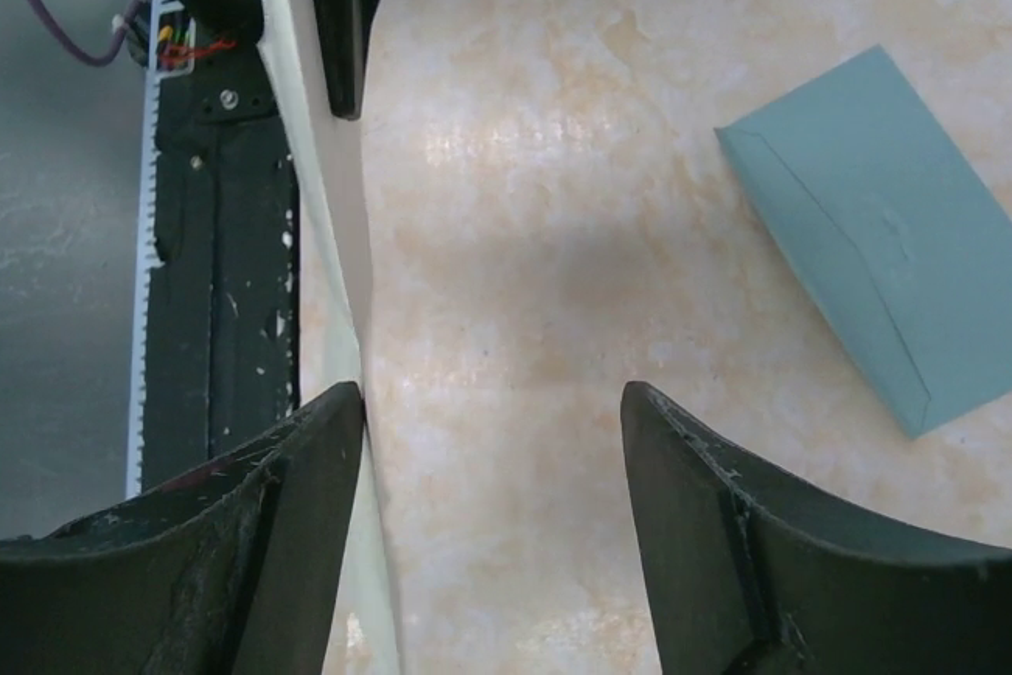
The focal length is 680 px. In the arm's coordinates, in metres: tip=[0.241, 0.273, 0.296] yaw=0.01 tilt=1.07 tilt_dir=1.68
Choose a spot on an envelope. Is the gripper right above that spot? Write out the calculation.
Envelope: at (907, 238)
Spot straight below the gripper: (576, 423)
Error right in the image ≈ 0.201 m
Error up in the image ≈ 0.109 m
Image right, in the arm's axes = (cos(yaw), sin(yaw)) = (cos(0.01), sin(0.01)) = (1.000, 0.010)
Image up, in the arm's axes = (-sin(yaw), cos(yaw)) = (-0.010, 1.000)
Move = error right × image right + error up × image up = 0.201 × (1.000, 0.010) + 0.109 × (-0.010, 1.000) = (0.200, 0.111) m
New position = tip + move = (0.241, 0.273) + (0.200, 0.111) = (0.441, 0.384) m
Distance to move = √(0.200² + 0.111²) = 0.229 m
Lined up (within 0.02 m)? 0.229 ≥ 0.02, so no
